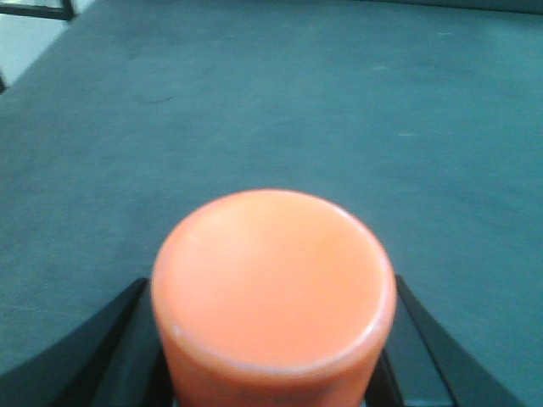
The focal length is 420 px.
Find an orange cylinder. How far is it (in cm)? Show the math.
Position in the image: (274, 288)
Edges: (152, 298), (394, 298)
Size in the image = 394 - 152 = 242 px
Physical size ~ 4.4 cm
Distance = focal length * physical size / size in the image = 420 * 4.4 / 242 = 7.6 cm
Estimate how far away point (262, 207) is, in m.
0.093
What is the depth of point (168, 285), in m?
0.077
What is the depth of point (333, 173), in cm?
36.9
